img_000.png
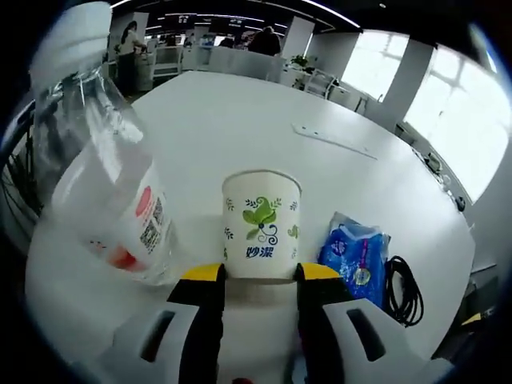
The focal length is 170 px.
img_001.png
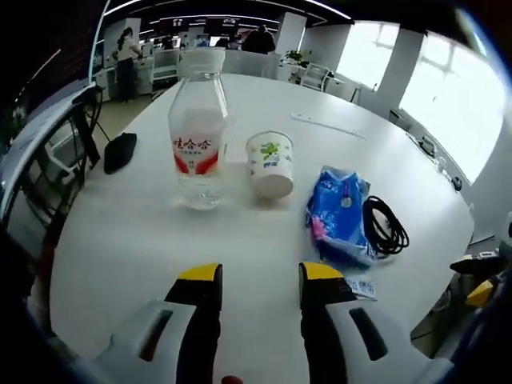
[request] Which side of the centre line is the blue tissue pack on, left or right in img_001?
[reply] right
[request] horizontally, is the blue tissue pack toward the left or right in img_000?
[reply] right
